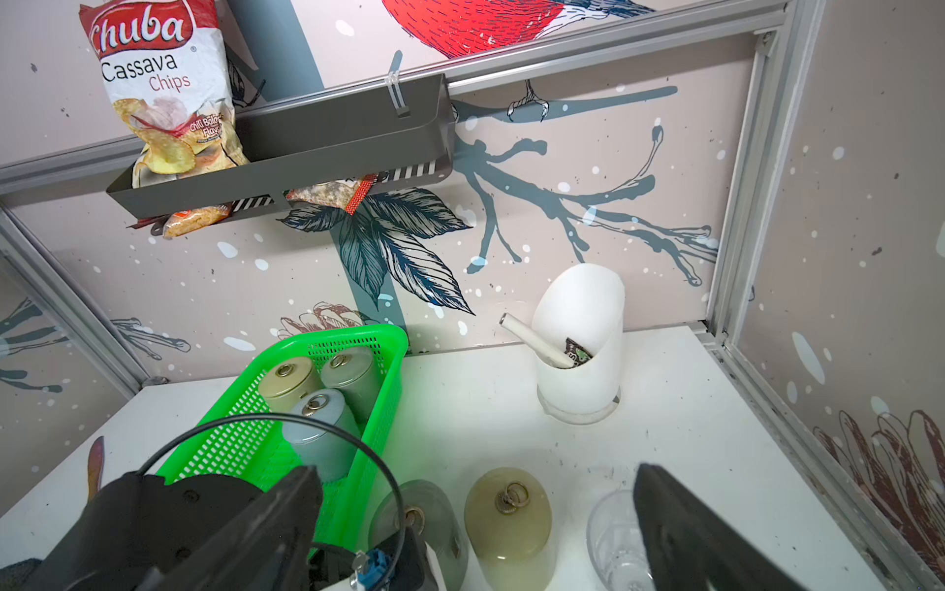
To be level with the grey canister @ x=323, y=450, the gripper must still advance 0.229m.
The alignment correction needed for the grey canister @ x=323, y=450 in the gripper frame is 0.195m to the left and 0.267m down.
